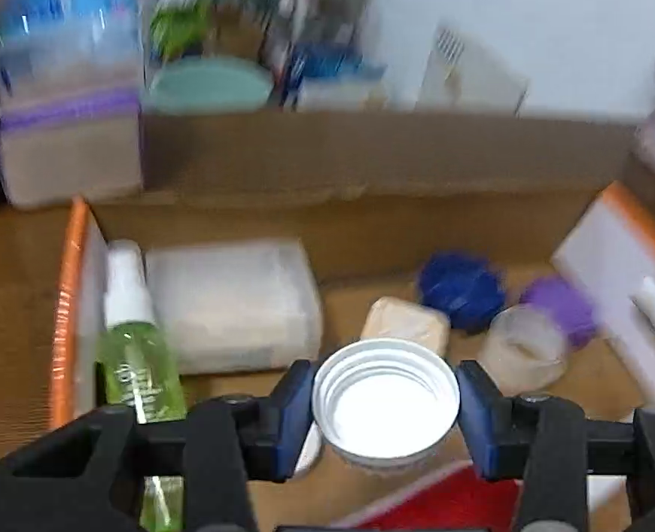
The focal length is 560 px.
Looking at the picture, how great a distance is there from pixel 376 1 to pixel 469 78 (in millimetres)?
668

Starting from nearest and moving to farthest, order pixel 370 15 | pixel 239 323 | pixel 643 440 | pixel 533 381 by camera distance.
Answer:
pixel 643 440
pixel 239 323
pixel 533 381
pixel 370 15

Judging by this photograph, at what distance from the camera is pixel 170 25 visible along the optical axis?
2.185 m

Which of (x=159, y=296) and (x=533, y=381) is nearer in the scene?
(x=159, y=296)

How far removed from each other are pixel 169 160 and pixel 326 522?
0.297 m

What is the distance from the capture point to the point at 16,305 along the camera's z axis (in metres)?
0.294

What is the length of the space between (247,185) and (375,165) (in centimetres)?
11.1

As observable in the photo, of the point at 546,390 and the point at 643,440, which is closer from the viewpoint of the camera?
the point at 643,440

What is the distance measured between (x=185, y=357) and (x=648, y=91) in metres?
0.908

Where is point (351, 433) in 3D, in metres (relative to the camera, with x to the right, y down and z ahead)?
(0.006, 0.043, 0.141)

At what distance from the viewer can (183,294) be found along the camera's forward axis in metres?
0.267

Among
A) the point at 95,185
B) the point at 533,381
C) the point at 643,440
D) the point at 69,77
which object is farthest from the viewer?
the point at 95,185

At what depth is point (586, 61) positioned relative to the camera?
37.69 inches

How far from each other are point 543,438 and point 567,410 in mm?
12

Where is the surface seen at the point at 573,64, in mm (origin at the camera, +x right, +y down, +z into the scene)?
(484, -401, 990)

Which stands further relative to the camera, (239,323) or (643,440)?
(239,323)

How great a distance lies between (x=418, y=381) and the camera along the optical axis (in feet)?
0.488

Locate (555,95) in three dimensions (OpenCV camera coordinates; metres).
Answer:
(0.467, -0.353, 1.056)

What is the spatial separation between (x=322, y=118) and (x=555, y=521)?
0.476 m

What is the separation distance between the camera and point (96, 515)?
6.3cm

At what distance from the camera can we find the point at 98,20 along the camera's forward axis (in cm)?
31.3

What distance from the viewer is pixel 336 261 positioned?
0.322 metres

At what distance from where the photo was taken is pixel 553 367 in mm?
287
